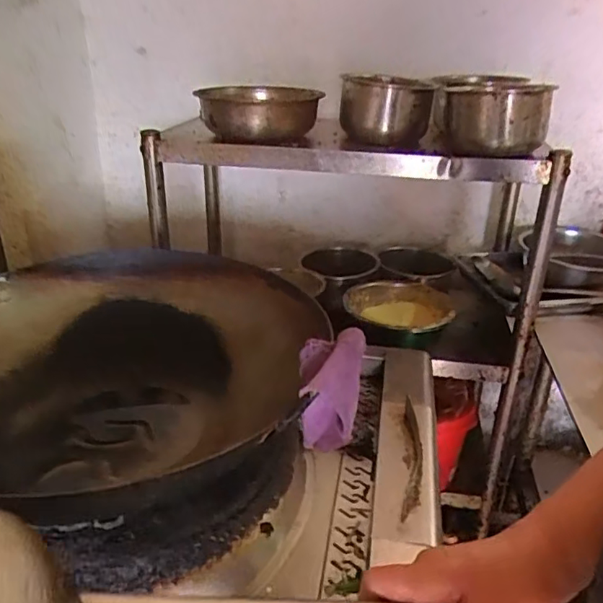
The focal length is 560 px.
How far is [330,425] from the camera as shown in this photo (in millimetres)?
547

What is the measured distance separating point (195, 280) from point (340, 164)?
341mm

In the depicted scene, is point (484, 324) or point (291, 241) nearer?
point (484, 324)

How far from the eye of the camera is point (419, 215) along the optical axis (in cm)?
151.6

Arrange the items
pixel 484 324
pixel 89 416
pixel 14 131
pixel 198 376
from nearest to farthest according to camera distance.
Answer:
pixel 89 416 → pixel 198 376 → pixel 14 131 → pixel 484 324

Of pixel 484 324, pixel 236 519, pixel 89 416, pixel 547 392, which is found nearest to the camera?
pixel 236 519

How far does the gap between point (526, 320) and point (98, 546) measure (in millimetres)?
855

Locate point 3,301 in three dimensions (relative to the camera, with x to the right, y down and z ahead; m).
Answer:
(-0.423, -0.001, 0.795)

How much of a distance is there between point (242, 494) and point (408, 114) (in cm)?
74.7

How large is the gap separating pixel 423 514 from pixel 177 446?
1.018 ft

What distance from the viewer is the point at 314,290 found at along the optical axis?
1255 mm

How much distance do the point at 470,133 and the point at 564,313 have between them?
440 millimetres

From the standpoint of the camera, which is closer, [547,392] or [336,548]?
[336,548]

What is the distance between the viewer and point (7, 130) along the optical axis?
43.58 inches

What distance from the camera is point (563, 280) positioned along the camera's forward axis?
1.206 m

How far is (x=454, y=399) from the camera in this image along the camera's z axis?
121.1 centimetres

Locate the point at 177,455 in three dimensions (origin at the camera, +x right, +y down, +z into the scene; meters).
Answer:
(-0.153, 0.190, 0.692)

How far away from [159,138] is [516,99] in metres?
0.633

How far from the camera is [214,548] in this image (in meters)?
0.590

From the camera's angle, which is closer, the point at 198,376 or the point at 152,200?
the point at 198,376

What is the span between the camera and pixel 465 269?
134.3 cm

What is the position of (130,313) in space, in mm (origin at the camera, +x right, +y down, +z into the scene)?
(-262, 18, 857)

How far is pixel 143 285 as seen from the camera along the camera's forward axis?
2.897 ft
